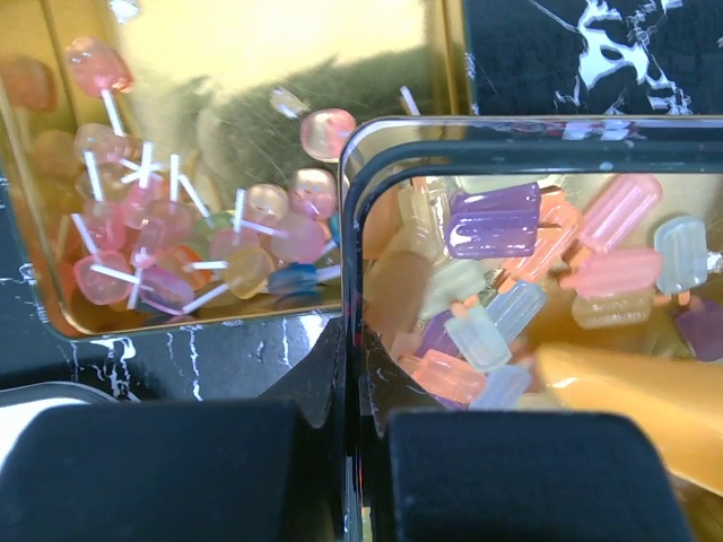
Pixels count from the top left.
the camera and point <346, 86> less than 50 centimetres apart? yes
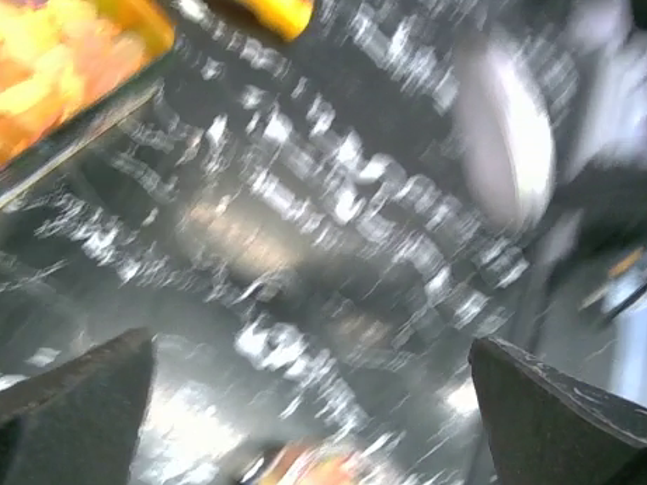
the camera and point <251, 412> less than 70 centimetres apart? yes
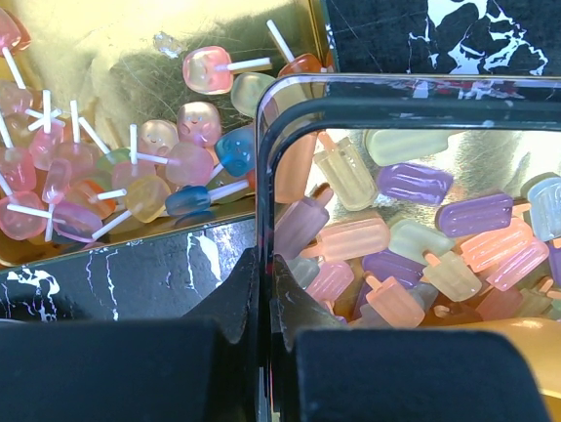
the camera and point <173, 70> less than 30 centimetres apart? yes
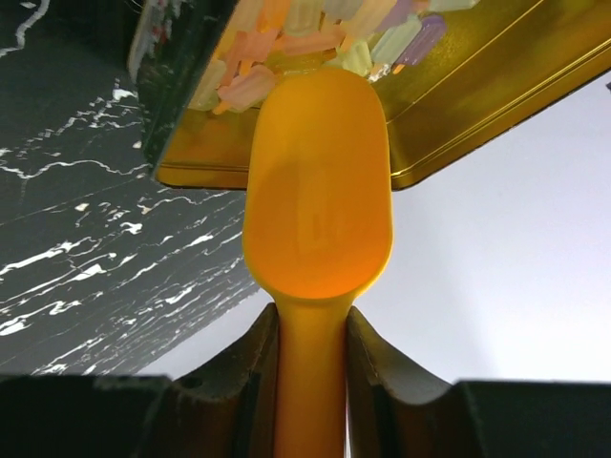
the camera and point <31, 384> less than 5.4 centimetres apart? yes
